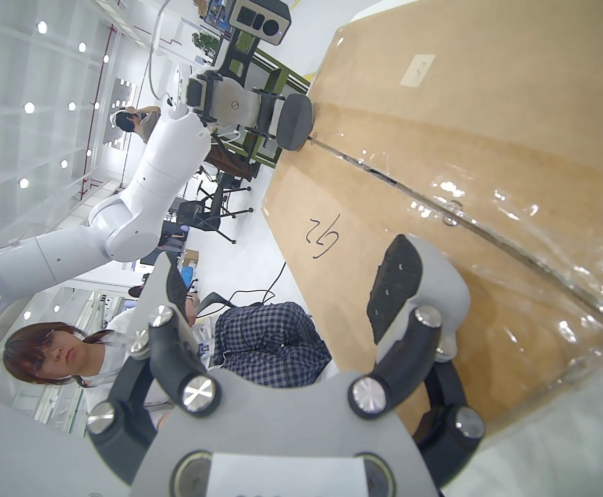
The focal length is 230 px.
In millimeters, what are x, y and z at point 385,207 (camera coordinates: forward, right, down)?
(145, 58, -21)

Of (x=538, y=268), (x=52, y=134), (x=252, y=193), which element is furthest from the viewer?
(x=52, y=134)

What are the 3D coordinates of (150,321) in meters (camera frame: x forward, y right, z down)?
(0.077, -0.050, 0.028)

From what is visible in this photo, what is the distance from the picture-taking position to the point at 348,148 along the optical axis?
189mm

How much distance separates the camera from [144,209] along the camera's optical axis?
39.8cm

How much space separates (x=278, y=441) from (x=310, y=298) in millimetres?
150

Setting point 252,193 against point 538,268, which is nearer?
point 538,268

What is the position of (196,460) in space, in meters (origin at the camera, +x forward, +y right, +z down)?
(0.046, -0.022, 0.048)

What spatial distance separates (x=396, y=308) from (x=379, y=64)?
0.623ft

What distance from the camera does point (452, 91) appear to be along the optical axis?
0.116m

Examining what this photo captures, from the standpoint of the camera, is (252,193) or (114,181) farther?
(114,181)

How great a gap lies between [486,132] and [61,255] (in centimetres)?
54.0

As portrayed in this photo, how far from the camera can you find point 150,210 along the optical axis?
40.4cm

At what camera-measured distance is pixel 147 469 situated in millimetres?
43

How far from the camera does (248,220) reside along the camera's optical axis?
103.15 inches

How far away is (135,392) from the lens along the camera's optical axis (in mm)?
68

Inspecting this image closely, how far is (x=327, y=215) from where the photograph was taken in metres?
0.198

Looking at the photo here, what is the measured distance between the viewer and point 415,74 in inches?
5.52

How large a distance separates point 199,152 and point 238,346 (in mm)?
715

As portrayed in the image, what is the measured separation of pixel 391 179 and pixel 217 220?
104.75 inches

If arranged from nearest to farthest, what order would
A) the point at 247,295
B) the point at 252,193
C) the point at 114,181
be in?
the point at 247,295 < the point at 252,193 < the point at 114,181

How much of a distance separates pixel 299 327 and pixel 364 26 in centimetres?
80.8

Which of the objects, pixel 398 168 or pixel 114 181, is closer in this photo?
pixel 398 168
